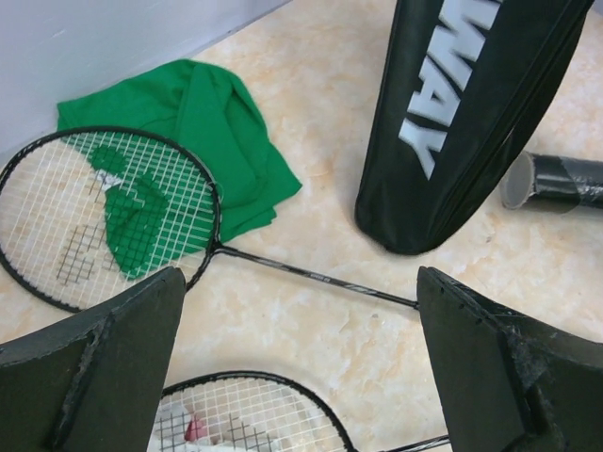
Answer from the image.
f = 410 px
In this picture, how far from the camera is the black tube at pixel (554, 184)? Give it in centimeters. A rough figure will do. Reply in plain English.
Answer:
In this image, the depth of the black tube at pixel (554, 184) is roughly 43 cm.
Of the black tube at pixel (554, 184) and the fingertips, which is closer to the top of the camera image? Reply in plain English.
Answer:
The black tube at pixel (554, 184) is nearer the top of the camera image than the fingertips.
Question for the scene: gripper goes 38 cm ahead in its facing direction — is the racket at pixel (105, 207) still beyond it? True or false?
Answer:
false
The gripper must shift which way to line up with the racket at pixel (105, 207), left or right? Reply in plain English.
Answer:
Compared with the jaws, the racket at pixel (105, 207) is off to the left.
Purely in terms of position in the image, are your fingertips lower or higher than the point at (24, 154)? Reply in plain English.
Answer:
In the image, the fingertips appear lower than the point at (24, 154).
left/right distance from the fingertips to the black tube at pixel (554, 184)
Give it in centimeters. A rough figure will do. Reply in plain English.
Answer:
The left/right displacement of the black tube at pixel (554, 184) relative to the tool tip is 27 cm to the right.
